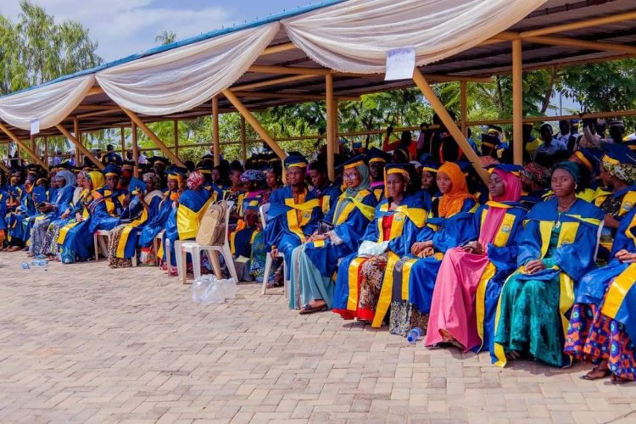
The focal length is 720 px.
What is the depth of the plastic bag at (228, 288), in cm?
762.9
